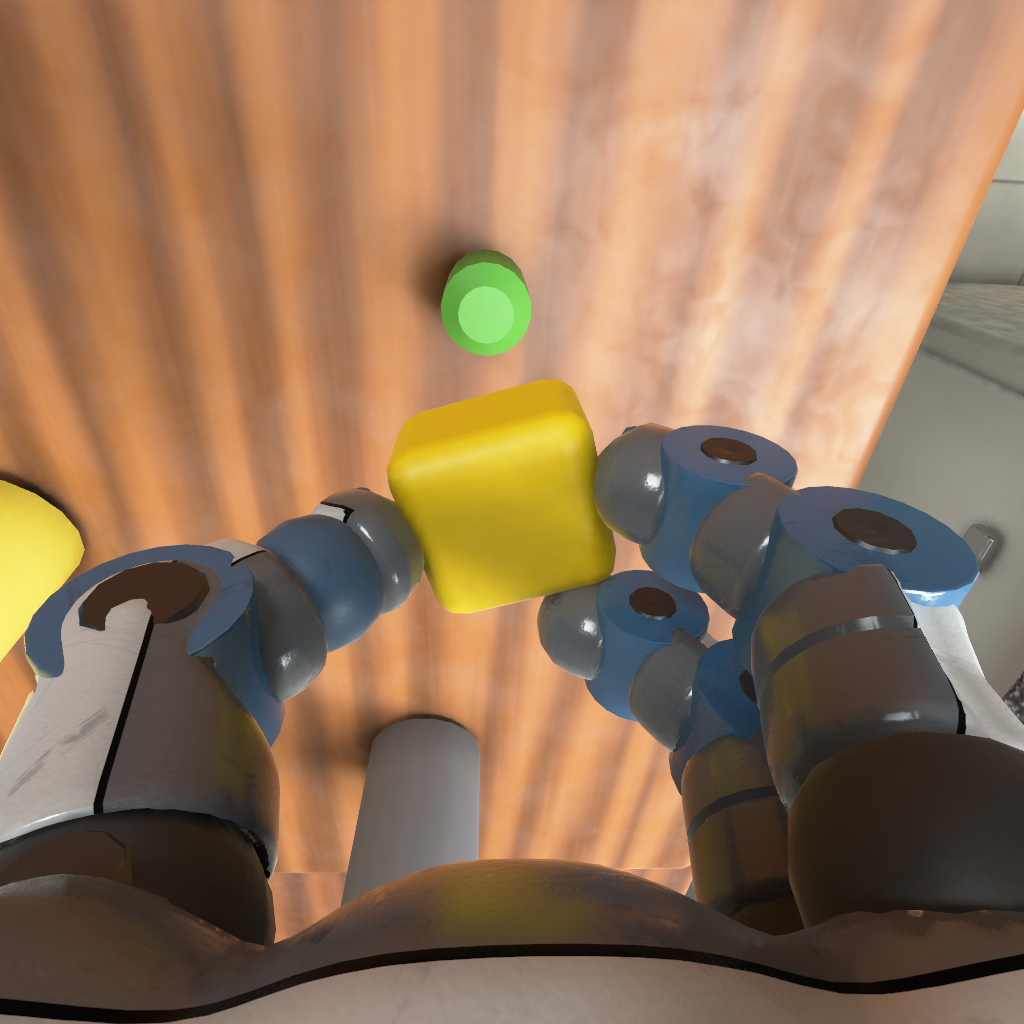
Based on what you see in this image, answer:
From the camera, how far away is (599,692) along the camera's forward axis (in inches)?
4.39

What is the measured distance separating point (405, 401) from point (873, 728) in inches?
11.21

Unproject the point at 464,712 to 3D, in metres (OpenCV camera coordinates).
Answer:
(-0.038, 0.160, 0.452)

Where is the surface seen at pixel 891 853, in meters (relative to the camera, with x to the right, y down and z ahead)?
(0.028, 0.026, 0.042)

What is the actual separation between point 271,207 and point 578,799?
0.514 meters

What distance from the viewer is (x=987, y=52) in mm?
235

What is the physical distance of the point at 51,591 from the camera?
1.070 feet

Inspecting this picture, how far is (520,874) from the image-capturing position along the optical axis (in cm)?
3.9

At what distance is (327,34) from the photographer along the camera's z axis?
0.225 meters

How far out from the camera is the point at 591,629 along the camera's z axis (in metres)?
0.106

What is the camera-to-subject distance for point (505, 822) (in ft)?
1.775

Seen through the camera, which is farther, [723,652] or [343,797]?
[343,797]

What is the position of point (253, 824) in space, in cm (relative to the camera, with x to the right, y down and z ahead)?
(-2.7, 3.3, 5.9)

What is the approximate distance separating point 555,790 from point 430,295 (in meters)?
0.438

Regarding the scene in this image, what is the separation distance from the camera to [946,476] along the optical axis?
0.840m

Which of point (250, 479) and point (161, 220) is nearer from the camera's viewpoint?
point (161, 220)

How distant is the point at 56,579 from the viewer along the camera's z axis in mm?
327

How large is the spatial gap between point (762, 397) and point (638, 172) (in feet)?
0.444

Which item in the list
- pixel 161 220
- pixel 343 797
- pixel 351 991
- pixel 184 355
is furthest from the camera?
pixel 343 797

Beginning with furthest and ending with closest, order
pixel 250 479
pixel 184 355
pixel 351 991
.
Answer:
pixel 250 479, pixel 184 355, pixel 351 991

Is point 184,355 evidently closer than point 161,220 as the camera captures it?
No

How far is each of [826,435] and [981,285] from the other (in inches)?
47.25

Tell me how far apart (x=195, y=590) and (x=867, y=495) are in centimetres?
9.3
